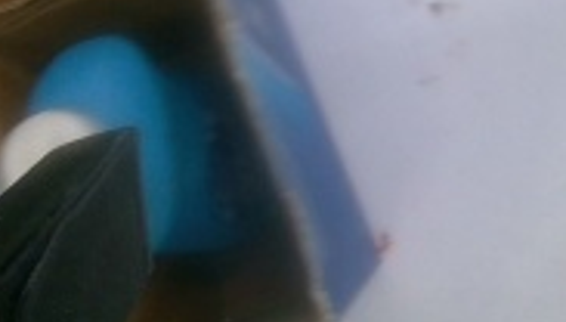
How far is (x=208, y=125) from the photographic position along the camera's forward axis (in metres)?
0.296

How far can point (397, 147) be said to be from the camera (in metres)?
0.378

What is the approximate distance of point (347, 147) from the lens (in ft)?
1.258

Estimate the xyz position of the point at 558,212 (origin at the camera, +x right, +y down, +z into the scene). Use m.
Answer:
(0.152, 0.028, 0.361)

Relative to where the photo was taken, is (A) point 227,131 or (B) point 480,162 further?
(B) point 480,162

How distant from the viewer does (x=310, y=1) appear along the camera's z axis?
0.388 m

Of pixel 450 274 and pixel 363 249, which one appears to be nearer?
pixel 363 249

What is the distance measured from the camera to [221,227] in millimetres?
307

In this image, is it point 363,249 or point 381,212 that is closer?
point 363,249

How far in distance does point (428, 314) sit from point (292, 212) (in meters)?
0.181

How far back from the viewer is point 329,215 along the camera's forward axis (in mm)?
285

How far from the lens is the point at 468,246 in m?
0.371

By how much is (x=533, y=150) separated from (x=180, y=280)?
201mm

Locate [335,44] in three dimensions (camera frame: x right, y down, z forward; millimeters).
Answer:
(31, -67, 385)

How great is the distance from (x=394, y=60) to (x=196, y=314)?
0.174 meters

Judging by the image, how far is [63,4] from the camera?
259 millimetres

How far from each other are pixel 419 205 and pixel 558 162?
8.0 cm

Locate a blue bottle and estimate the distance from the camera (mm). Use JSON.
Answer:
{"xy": [174, 162], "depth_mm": 246}
